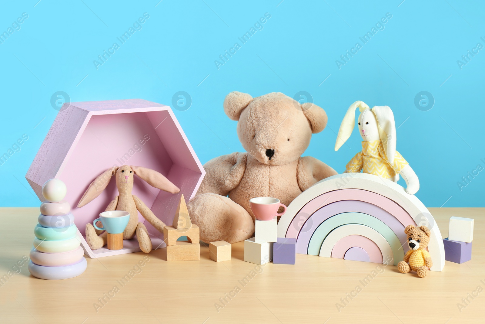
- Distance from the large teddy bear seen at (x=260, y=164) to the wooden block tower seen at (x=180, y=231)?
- roughly 23 cm
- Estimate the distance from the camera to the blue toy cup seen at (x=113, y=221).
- roughly 127 cm
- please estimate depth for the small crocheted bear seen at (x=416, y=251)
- roughly 120 cm
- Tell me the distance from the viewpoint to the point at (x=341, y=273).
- roughly 120 cm
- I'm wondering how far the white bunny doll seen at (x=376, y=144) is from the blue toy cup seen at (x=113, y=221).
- roughly 50 cm
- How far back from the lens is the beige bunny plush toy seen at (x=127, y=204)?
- roughly 132 cm
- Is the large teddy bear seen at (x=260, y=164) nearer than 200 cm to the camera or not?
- yes
